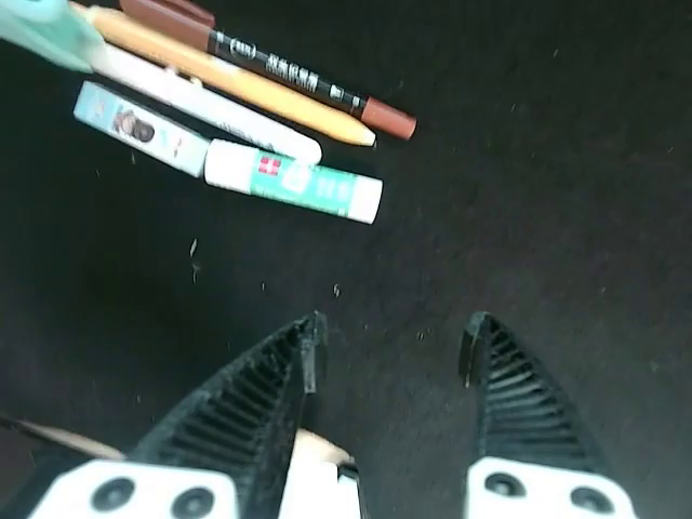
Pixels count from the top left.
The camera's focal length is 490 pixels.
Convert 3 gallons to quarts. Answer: 12 quarts
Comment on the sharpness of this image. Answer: slightly soft and grainy
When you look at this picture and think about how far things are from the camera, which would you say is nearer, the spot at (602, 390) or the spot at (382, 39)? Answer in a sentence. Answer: Comparing how far the spot at (602, 390) and the spot at (382, 39) are from the camera, the nearer is the spot at (382, 39).
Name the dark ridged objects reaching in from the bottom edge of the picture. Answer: gripper fingers
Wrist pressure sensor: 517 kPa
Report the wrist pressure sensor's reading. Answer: The wrist pressure sensor reads 517 kPa.
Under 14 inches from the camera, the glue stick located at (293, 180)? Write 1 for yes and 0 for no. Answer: 1
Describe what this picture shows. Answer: A gripper with two black ridged fingers is open above a dark surface, with several pens, a small box and a white and green tube lying at the upper left.
